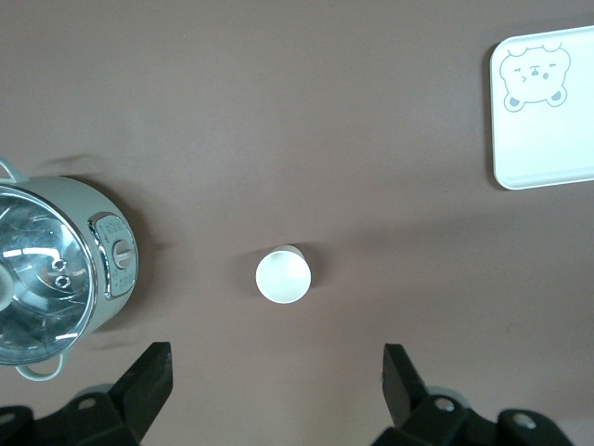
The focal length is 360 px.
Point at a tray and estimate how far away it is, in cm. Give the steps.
Pixel: (548, 139)
Edge pixels: (541, 32), (541, 186)
Apparent span = 186 - 32 = 154 px
Actual span ≈ 22.2 cm
Depth = focal length * actual span / apparent span = 360 * 22.2 / 154 = 51.9 cm
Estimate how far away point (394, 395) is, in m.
0.133
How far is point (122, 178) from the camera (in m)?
0.565
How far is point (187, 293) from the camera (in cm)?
59.6
